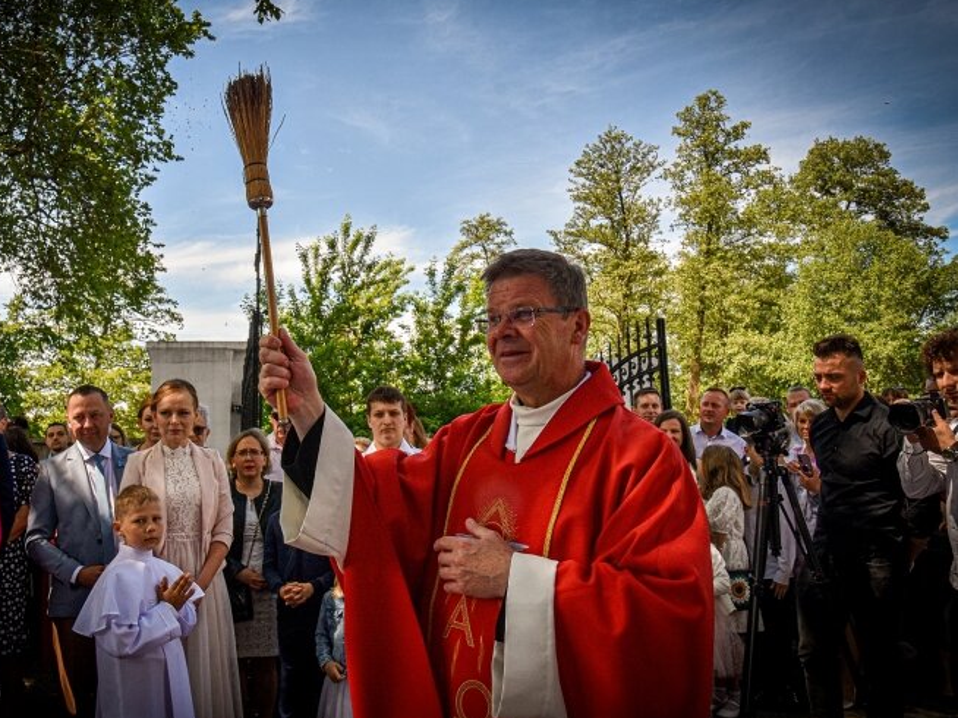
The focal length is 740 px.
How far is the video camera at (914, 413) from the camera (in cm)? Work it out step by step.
Edge pixels: (888, 420), (946, 407)
True size: about 34.0 cm
Size in the image = sqrt((946 - 888)^2 + (420 - 407)^2) = 59 px
Depth = focal length * true size / size in the image = 740 * 34.0 / 59 = 426.4 cm
